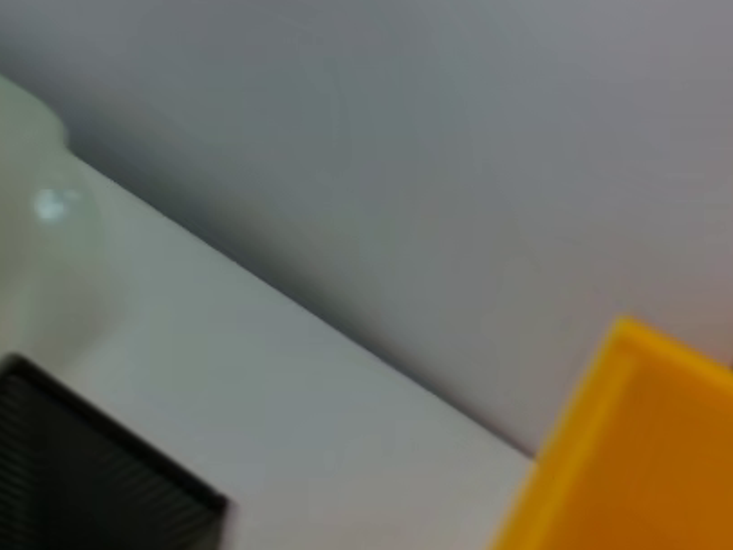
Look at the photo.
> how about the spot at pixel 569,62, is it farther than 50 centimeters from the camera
no
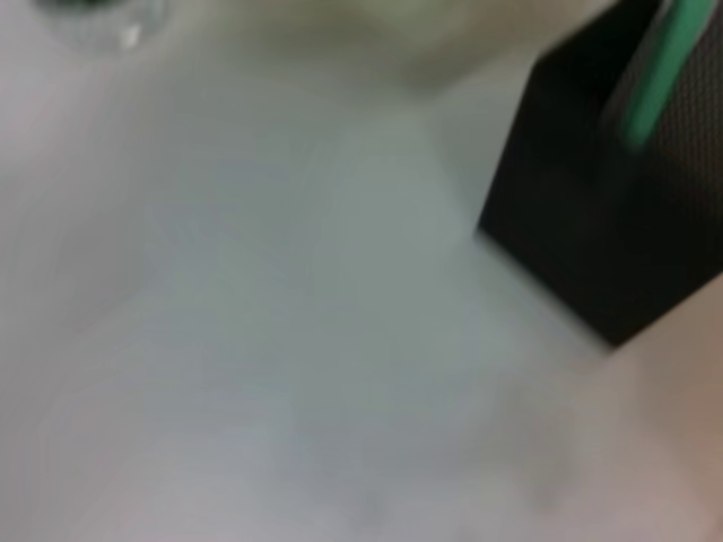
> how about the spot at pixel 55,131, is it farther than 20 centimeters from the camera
yes
